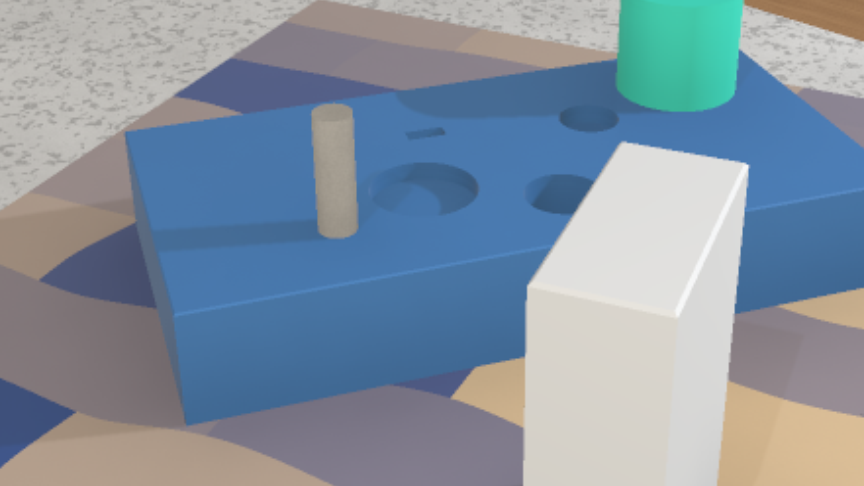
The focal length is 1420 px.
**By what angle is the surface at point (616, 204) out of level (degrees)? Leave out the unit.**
0

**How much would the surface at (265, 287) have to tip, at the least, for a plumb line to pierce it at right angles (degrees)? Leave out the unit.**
1

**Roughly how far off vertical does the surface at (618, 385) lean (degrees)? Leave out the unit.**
0

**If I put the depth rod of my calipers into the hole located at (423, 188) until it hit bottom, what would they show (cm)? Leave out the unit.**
0.5

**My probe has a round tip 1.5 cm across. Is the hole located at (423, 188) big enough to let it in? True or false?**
True.

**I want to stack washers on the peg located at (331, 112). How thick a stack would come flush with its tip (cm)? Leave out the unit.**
3.3

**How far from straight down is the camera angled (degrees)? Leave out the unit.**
58

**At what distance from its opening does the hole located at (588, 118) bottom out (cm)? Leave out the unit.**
0.6

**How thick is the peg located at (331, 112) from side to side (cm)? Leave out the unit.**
1.0

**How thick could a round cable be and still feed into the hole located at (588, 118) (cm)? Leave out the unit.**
1.7

